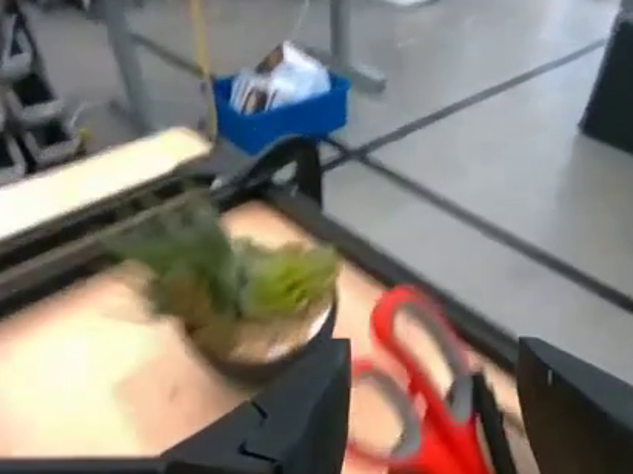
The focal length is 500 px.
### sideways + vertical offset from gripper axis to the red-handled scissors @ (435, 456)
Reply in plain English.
In the gripper's own frame, pointing the fingers straight at the red-handled scissors @ (435, 456) calls for a shift of 10 millimetres to the right and 79 millimetres down.

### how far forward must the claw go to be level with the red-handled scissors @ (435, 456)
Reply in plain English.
Along the tool axis, the red-handled scissors @ (435, 456) sits beyond the tool tip by 60 millimetres.

